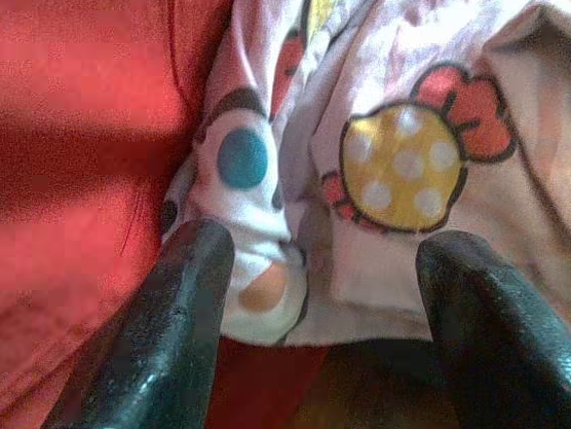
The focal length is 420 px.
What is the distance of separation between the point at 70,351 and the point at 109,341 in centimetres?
12.3

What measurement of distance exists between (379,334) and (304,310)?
0.178 ft

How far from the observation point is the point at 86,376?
0.185 feet

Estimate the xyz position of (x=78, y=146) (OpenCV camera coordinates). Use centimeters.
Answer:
(-6.6, -2.2, 13.2)

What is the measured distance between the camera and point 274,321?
0.711ft

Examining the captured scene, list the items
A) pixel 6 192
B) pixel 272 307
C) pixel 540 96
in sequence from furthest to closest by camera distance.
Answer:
pixel 272 307 → pixel 540 96 → pixel 6 192

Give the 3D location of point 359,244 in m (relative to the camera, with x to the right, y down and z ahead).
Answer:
(0.037, 0.015, 0.204)

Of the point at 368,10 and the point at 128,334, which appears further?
the point at 368,10

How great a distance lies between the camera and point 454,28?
19.5 cm

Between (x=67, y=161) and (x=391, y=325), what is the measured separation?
190 millimetres

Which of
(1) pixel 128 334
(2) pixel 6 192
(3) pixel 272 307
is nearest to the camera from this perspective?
(1) pixel 128 334

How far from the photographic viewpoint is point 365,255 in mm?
205

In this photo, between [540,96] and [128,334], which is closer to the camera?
[128,334]

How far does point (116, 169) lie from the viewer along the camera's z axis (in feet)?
0.525

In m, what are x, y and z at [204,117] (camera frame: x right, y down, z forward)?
(-0.039, -0.046, 0.197)

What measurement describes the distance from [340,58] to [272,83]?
0.147ft

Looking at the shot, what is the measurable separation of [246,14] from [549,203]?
0.533 feet

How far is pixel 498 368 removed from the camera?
0.210ft

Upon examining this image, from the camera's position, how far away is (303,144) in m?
0.206

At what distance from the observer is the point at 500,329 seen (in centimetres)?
6.4

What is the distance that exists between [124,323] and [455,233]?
73 mm

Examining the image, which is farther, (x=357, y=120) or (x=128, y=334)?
(x=357, y=120)

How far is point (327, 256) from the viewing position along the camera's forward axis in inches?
8.55
